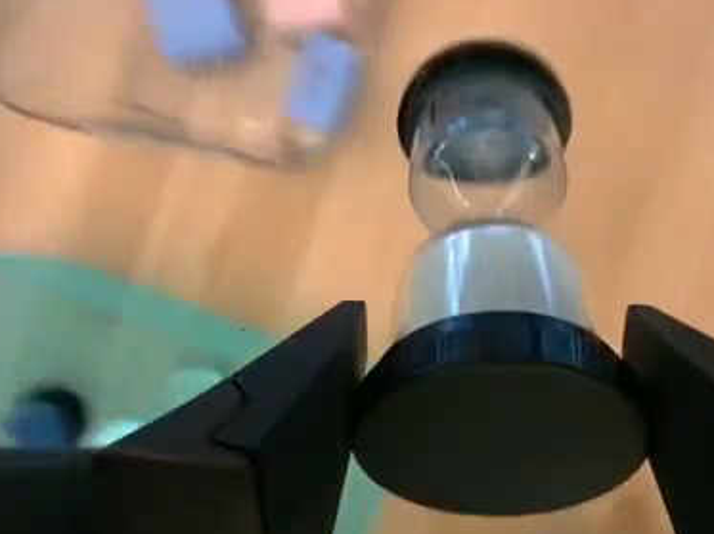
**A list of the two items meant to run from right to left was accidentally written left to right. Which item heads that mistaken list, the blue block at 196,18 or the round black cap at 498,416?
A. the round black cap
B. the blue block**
B

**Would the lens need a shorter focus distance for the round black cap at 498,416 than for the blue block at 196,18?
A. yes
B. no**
A

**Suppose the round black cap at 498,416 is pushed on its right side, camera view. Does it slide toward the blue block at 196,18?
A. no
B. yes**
B

